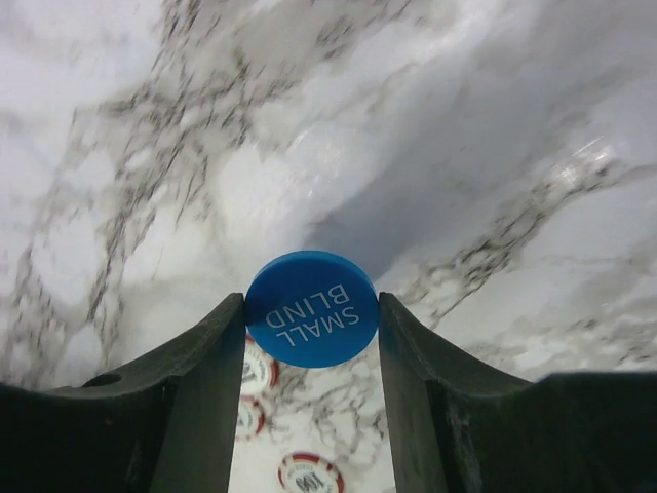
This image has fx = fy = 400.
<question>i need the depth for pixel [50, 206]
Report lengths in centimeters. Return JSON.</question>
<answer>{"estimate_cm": 21.5}</answer>
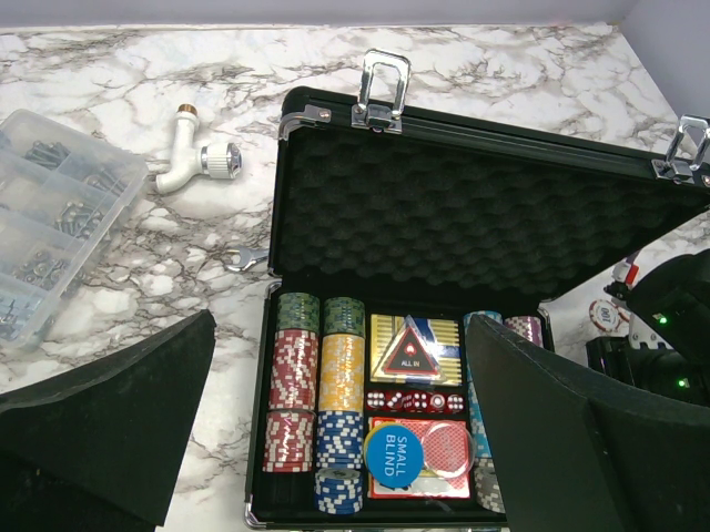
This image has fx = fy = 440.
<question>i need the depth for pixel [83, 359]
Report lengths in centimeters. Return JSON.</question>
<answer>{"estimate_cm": 38.0}</answer>
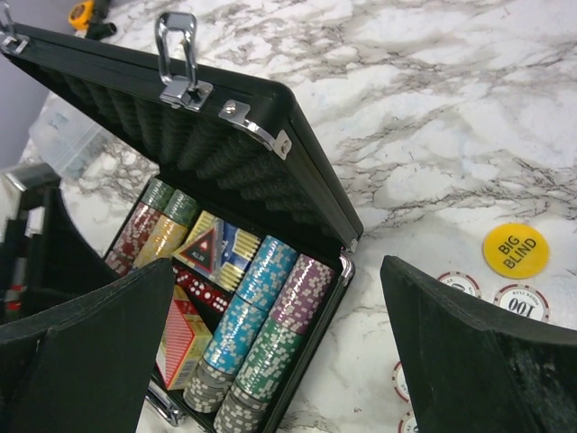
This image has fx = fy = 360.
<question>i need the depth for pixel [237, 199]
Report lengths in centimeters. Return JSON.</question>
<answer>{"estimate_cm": 39.1}</answer>
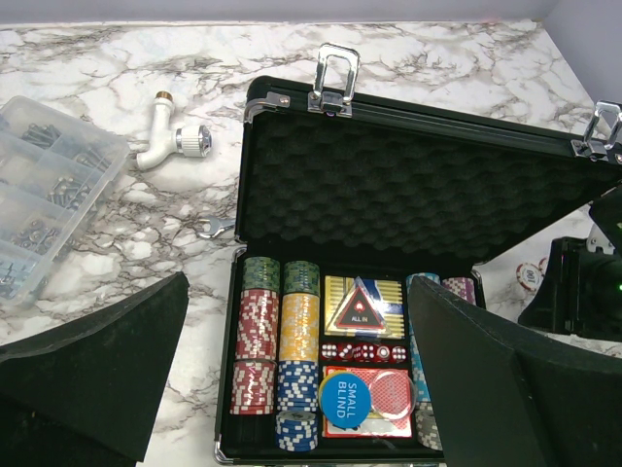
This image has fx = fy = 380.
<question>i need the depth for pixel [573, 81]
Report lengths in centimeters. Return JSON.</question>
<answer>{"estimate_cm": 72.2}</answer>
